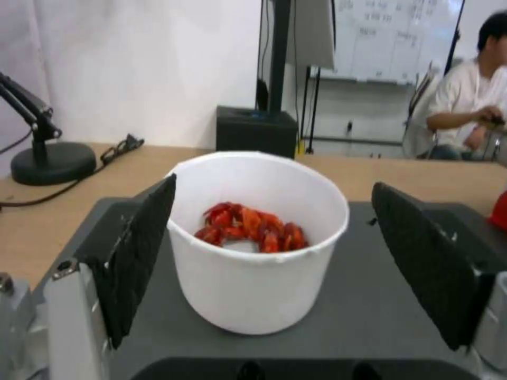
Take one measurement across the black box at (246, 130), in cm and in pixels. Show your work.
Actual span ≈ 20.0 cm
Endpoints: (216, 128), (296, 135)
Span in pixels = sqrt((296 - 216)^2 + (135 - 128)^2) = 80 px
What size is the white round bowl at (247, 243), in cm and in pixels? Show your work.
Actual span ≈ 17.1 cm
Endpoints: (171, 243), (335, 243)
Span in pixels = 335 - 171 = 164 px
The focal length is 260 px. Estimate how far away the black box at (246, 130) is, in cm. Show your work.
Depth = focal length * actual span / span in pixels = 260 * 20.0 / 80 = 65.0 cm
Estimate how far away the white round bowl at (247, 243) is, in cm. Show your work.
Depth = focal length * actual span / span in pixels = 260 * 17.1 / 164 = 27.1 cm
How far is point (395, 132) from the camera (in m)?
3.18
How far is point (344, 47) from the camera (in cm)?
260.3
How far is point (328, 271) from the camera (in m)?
0.38
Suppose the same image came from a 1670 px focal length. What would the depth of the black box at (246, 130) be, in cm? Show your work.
Depth = focal length * actual span / span in pixels = 1670 * 20.0 / 80 = 417.5 cm
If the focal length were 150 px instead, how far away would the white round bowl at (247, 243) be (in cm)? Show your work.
Depth = focal length * actual span / span in pixels = 150 * 17.1 / 164 = 15.6 cm
